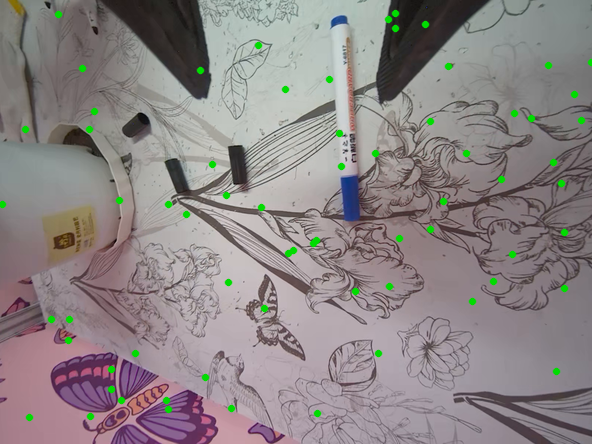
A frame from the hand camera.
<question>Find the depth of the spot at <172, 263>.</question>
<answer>32.6 centimetres.</answer>
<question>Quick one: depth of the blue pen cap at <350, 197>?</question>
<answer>20.0 centimetres.</answer>
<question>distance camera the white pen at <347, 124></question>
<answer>19.1 centimetres.</answer>
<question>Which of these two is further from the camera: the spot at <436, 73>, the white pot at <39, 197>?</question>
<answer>The white pot at <39, 197>.</answer>
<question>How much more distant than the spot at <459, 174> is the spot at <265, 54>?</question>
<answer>3.7 centimetres.</answer>
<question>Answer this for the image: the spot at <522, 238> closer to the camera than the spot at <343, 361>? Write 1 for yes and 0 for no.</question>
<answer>1</answer>
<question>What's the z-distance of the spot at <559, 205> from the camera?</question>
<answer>16.0 centimetres.</answer>
